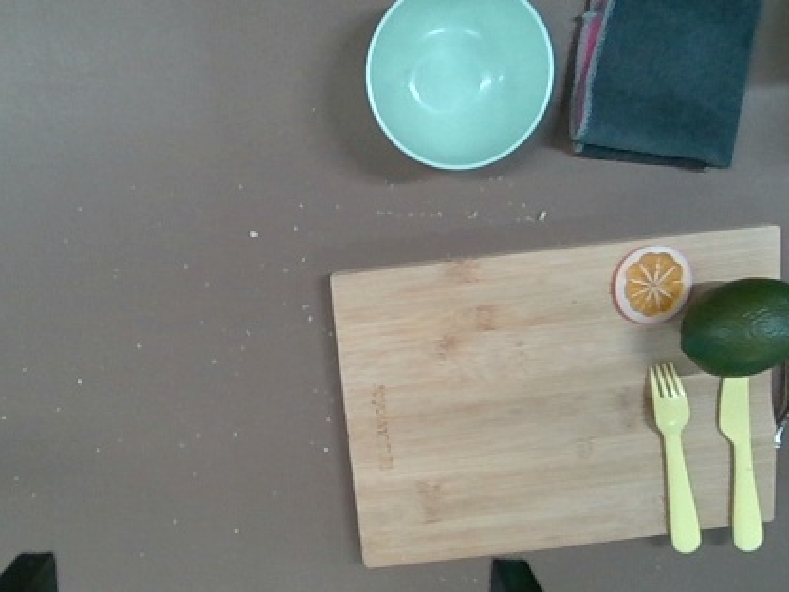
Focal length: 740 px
Please say whether the wooden cutting board at x=499, y=414 appears left or right of the orange slice in the photo.
Answer: Left
Which way must the green fruit at x=752, y=323 move to reach the wooden cutting board at x=499, y=414, left or right?
Answer: Left
Is the gripper opening of 100 mm wide enough to fit around the orange slice?
Answer: Yes
To get to the green fruit at x=752, y=323, what vertical direction in the photo does the wooden cutting board at x=499, y=414 need to move in?
Answer: Up
Ignoring left and right, is the wooden cutting board at x=499, y=414 up or down from the orange slice in the picture?
Answer: Down
